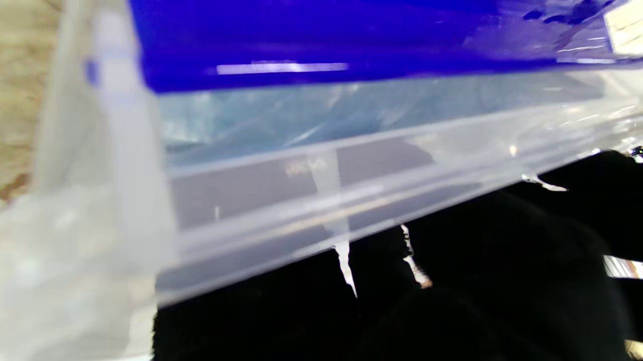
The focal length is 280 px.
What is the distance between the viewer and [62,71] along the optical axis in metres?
0.07

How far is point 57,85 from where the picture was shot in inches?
2.85

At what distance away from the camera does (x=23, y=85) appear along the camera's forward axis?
7.0 cm

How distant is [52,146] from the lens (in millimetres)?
86

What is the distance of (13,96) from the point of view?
7.1cm

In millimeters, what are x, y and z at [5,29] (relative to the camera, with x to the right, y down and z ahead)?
(-70, -33, 59)

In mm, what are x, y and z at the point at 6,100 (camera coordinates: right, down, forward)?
(-84, -21, 71)

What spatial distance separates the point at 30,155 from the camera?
0.09 metres

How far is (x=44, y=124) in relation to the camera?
8.0 cm

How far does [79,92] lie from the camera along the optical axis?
0.07 meters

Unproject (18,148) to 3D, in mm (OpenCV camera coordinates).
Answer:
(-96, -10, 85)

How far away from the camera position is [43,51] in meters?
0.07
